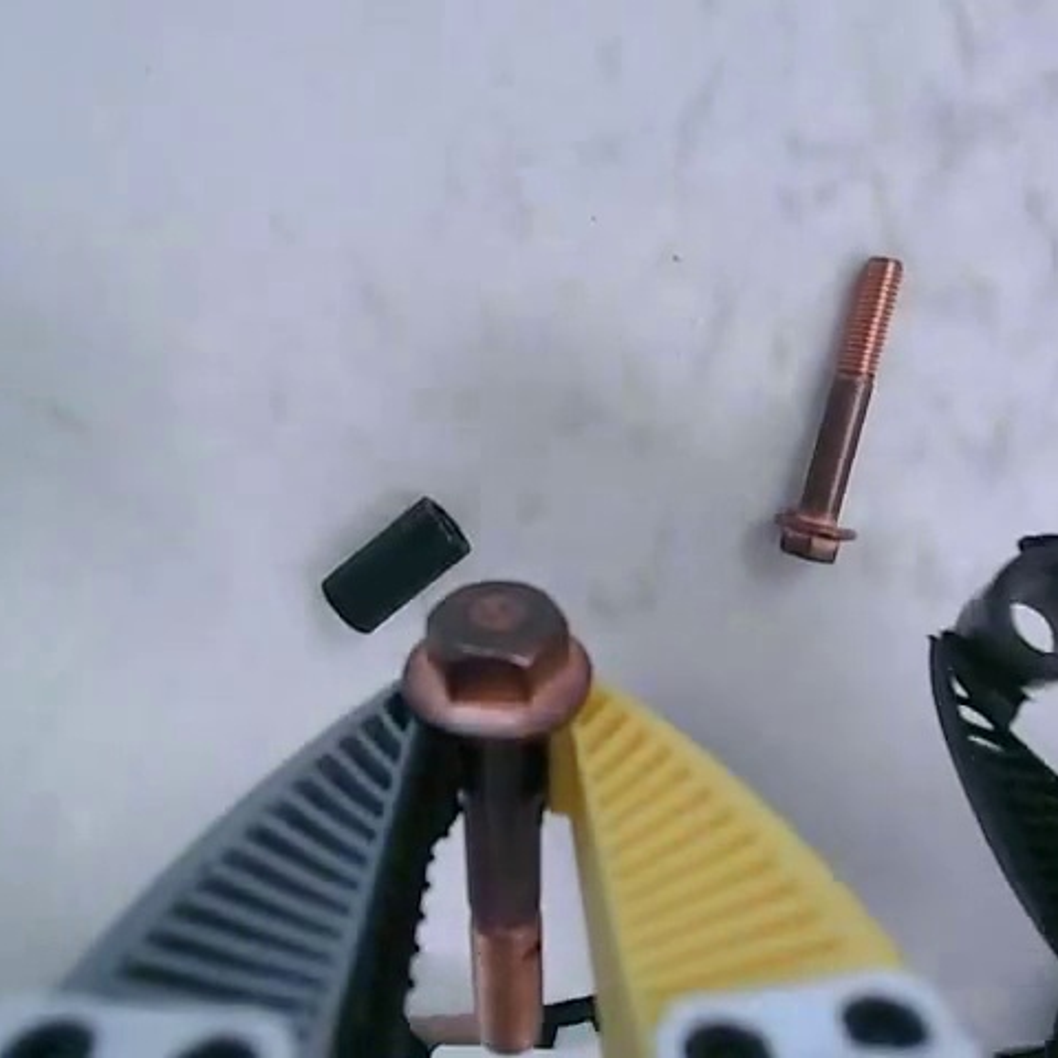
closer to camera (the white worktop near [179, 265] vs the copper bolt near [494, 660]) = The copper bolt
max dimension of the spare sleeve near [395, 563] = 0.038 meters
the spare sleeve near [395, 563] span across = 0.017 meters
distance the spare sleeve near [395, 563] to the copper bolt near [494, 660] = 0.133 meters
